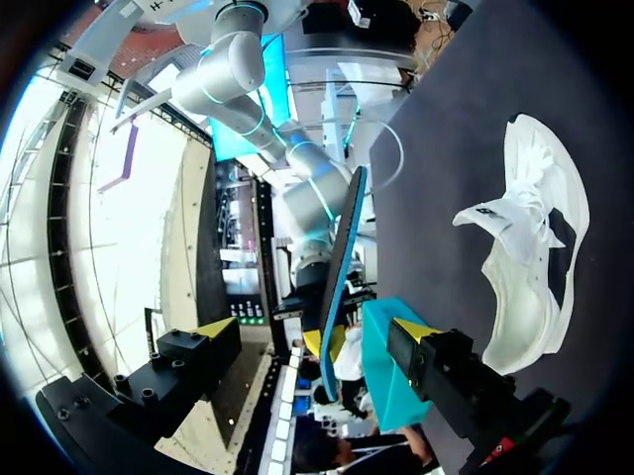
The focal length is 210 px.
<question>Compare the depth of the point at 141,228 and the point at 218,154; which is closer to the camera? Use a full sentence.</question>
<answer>Depth-wise, of the point at 141,228 and the point at 218,154, the nearer is the point at 218,154.</answer>
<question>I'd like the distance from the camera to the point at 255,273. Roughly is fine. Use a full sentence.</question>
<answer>The depth at the point at 255,273 is 7.0 m.</answer>
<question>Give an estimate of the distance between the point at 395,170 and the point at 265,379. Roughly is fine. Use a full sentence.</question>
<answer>The estimated distance from the point at 265,379 to the point at 395,170 is 7.8 m.</answer>
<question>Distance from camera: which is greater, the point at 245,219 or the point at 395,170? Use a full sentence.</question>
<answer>Given the point at 245,219 and the point at 395,170, the farther one from the lens is the point at 245,219.</answer>
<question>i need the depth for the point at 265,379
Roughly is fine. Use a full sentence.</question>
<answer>From the lens, the point at 265,379 is about 6.2 m away.</answer>
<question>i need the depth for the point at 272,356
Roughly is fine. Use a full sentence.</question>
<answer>From the lens, the point at 272,356 is about 7.1 m away.</answer>
